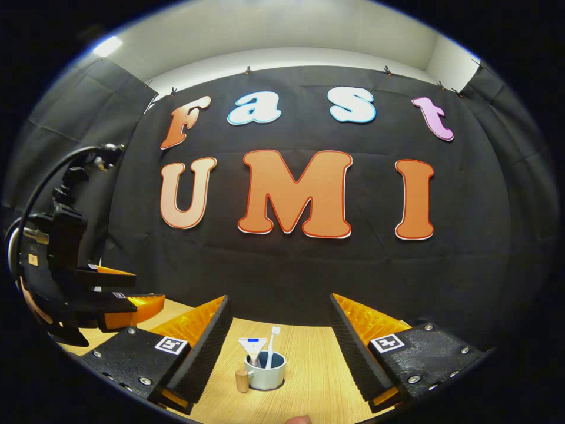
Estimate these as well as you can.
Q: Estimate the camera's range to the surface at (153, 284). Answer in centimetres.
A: 66 centimetres
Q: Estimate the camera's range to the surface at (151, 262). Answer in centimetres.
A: 67 centimetres
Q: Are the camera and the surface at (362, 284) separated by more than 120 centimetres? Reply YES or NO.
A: NO
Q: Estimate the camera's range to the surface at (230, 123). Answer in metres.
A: 0.69 metres
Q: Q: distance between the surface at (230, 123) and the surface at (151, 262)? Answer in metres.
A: 0.78 metres
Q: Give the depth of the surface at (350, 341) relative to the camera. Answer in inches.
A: 3 inches
